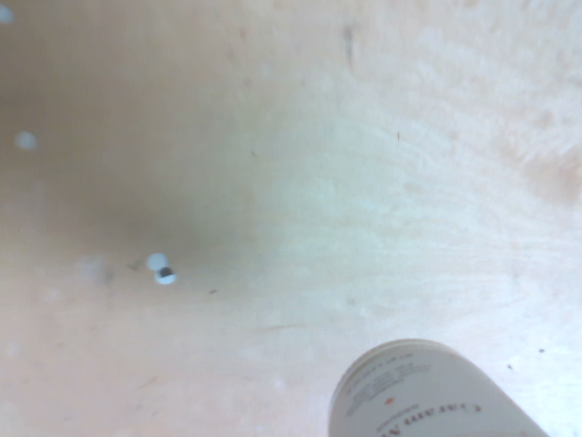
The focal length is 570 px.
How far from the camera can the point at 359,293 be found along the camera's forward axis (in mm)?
270

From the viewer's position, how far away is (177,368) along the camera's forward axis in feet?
0.876

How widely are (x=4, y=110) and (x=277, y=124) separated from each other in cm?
12.8

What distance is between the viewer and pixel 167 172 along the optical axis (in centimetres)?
27.1

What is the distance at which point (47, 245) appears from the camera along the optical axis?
268 millimetres

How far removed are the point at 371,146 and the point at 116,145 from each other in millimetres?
121

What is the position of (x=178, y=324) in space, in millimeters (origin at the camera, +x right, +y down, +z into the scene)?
(-52, 49, 268)

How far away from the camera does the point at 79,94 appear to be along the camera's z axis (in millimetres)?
271

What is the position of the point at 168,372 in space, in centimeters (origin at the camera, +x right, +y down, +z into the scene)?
(-5.7, 7.1, 26.7)

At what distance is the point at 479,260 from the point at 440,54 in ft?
0.330

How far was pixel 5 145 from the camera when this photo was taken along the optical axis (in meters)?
0.269

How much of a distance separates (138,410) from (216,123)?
0.455ft

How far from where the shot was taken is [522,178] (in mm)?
275

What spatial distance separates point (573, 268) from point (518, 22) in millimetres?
121

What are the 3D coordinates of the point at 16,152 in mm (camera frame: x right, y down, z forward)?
(-128, -31, 269)

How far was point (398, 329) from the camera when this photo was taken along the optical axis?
27.0 cm

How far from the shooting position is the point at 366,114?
275 millimetres

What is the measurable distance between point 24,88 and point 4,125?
0.065ft
